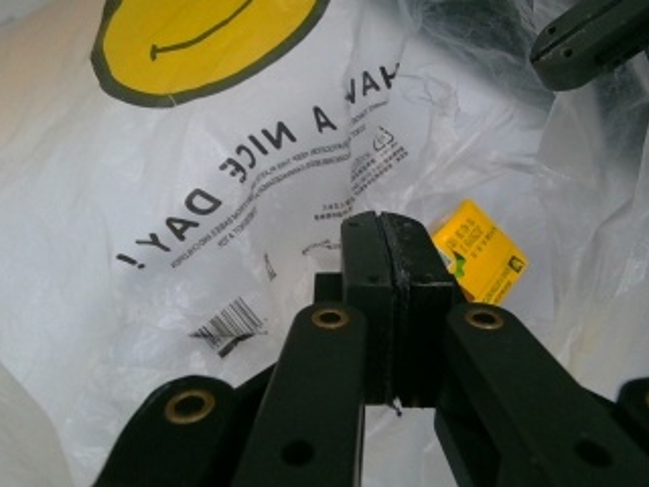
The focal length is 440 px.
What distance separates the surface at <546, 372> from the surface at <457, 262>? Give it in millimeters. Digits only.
121
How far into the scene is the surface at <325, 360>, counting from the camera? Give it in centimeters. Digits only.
6.6
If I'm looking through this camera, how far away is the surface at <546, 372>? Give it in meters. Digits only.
0.061
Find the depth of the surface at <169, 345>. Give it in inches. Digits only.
9.0
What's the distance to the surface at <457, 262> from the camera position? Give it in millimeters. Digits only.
179
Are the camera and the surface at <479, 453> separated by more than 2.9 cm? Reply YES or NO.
YES
